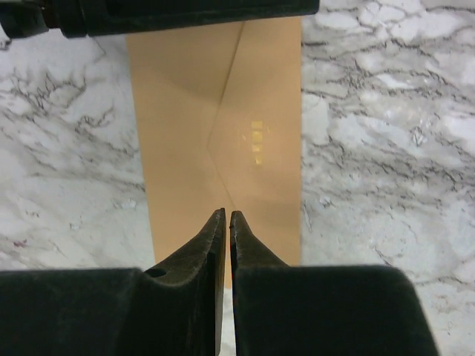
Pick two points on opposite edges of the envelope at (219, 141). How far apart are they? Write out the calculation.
Real size ≈ 10.9 cm
Edges: (140, 142), (300, 140)
Apparent size = √((300 - 140)² + (142 - 140)²) = 160 px
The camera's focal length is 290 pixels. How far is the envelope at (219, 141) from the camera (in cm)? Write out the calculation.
Distance from the camera = focal length · real size / apparent size = 290 · 10.9 / 160 = 19.8 cm
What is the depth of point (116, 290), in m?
0.033
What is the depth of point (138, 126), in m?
0.199
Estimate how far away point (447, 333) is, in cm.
21.0
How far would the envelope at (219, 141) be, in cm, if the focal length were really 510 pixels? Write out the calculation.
Distance from the camera = focal length · real size / apparent size = 510 · 10.9 / 160 = 34.7 cm
